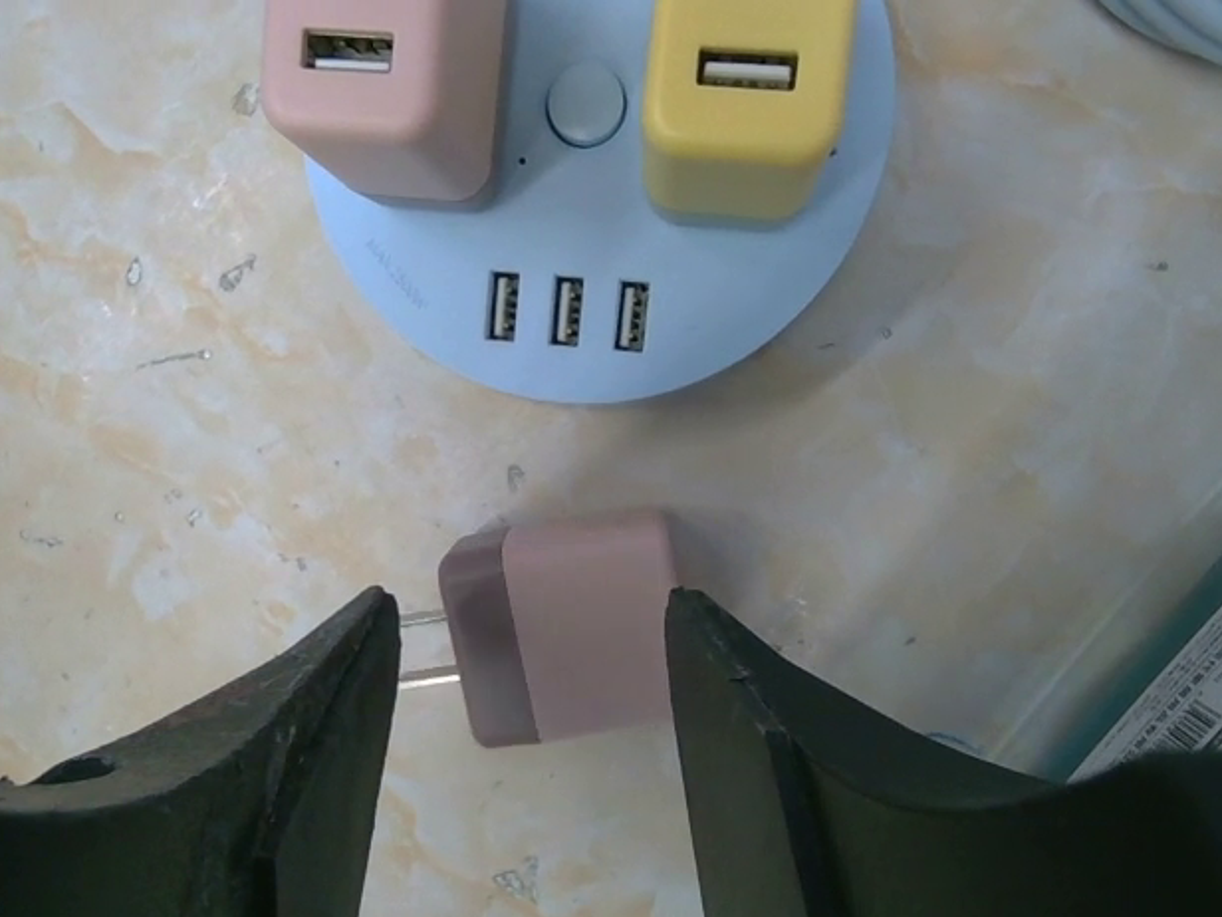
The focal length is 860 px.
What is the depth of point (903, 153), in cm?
17.5
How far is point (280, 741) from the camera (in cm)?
8.3
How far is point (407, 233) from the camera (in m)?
0.159
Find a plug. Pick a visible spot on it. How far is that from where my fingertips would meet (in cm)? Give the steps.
Where the fingertips would meet: at (537, 600), depth ≈ 14.9 cm
Plug: at (748, 60), depth ≈ 10.9 cm
Forward = object depth - fingertip depth = 10.9 - 14.9 = -4.0 cm
Right of the fingertips ≈ 2.8 cm
Down from the fingertips ≈ -7.4 cm
Straight-line distance = √(forward² + right² + down²) = √((-4.0)² + 2.8² + (-7.4)²) = 8.9 cm
